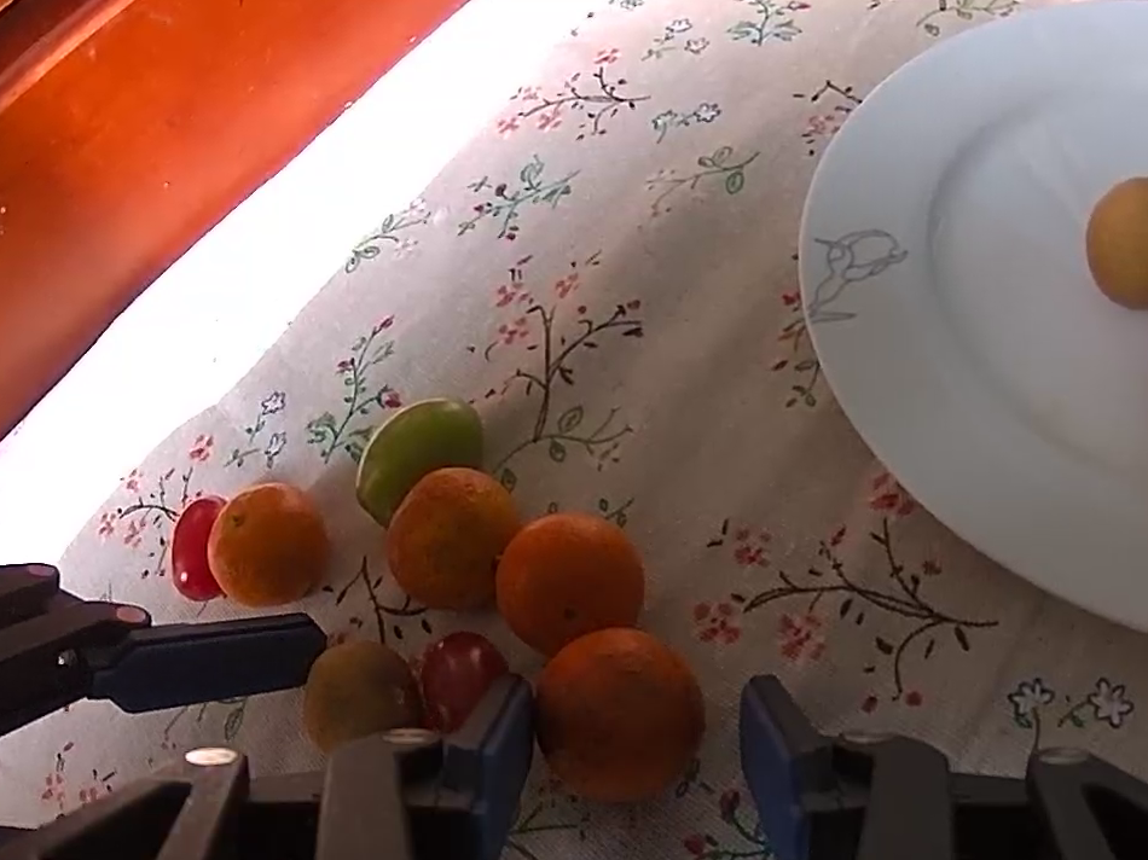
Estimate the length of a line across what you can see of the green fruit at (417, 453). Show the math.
True size ≈ 3.5 cm
Opposite edges: (356, 490), (479, 416)
Size in pixels = √((479 - 356)² + (490 - 416)²) = 144 px
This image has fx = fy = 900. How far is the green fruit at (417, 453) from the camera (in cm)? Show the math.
Distance = focal length × true size / size in pixels = 900 × 3.5 / 144 = 21.9 cm
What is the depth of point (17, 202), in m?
0.295
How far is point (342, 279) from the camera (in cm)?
29.7
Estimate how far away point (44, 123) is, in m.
0.286
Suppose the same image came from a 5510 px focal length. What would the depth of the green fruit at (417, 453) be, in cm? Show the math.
Distance = focal length × true size / size in pixels = 5510 × 3.5 / 144 = 133.9 cm
